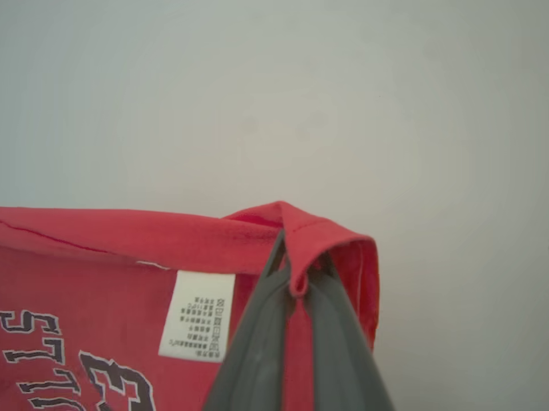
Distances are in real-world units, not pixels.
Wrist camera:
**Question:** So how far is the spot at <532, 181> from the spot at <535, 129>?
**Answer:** 5cm

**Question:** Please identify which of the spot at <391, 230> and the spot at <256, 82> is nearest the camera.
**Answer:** the spot at <391, 230>

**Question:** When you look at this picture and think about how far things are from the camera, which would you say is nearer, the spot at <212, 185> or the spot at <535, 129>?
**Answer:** the spot at <535, 129>

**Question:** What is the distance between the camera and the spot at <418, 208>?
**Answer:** 31cm

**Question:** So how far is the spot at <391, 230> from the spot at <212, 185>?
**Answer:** 26cm

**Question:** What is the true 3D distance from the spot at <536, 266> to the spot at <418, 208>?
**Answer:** 15cm

